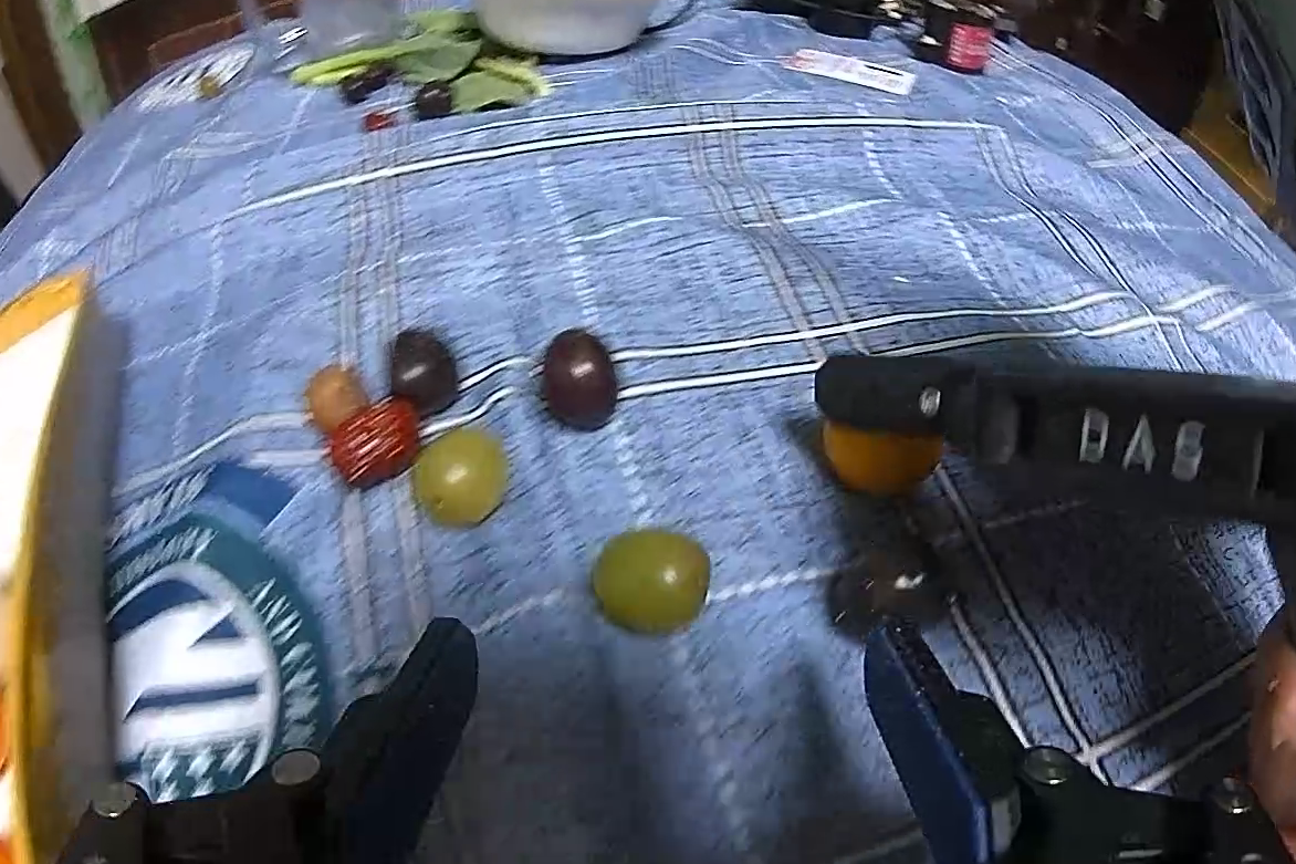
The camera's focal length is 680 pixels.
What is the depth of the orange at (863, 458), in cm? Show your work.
Real size ≈ 2.8 cm
Endpoints: (825, 453), (931, 469)
Apparent size = sqrt((931 - 825)^2 + (469 - 453)^2) = 107 px
Distance = focal length * real size / apparent size = 680 * 2.8 / 107 = 17.8 cm
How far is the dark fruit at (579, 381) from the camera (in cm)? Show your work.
Real size ≈ 2.8 cm
Endpoints: (579, 329), (579, 428)
Apparent size = 428 - 329 = 99 px
Distance = focal length * real size / apparent size = 680 * 2.8 / 99 = 19.2 cm
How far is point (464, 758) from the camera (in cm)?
13.3
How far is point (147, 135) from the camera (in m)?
0.37
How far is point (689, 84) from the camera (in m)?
0.36
